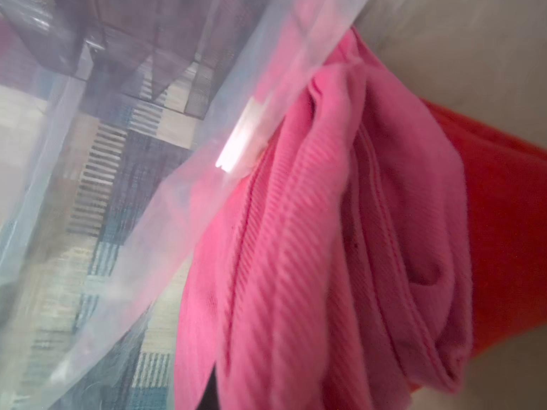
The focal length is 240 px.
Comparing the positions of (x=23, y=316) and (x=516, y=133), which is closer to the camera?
(x=516, y=133)

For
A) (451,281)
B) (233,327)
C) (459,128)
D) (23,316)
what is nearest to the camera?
(233,327)

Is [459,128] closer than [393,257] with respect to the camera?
No

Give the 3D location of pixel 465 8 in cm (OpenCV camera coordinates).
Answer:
(10.8, -10.4, 14.5)

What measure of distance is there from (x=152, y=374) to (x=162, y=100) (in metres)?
0.633

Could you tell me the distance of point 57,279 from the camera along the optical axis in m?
0.495

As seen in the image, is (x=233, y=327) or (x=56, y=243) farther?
(x=56, y=243)

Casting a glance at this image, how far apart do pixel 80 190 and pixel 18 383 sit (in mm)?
393

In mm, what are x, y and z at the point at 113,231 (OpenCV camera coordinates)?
(-399, 61, 558)

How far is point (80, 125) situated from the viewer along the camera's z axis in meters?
0.511

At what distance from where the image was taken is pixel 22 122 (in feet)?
1.508

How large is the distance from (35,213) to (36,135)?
0.158 metres

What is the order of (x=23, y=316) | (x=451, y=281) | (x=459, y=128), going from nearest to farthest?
(x=451, y=281) → (x=459, y=128) → (x=23, y=316)

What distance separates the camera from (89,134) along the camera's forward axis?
0.520 metres

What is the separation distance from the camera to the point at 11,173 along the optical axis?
0.450 m

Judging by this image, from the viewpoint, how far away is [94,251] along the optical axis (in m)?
0.533

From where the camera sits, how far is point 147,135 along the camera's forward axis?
57.5cm

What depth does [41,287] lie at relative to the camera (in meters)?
0.481

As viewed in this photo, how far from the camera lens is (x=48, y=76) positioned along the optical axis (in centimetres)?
47.8

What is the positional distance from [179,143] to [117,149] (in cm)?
14.8

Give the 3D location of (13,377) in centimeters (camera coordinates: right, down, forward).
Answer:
(-53.9, 33.4, 44.8)
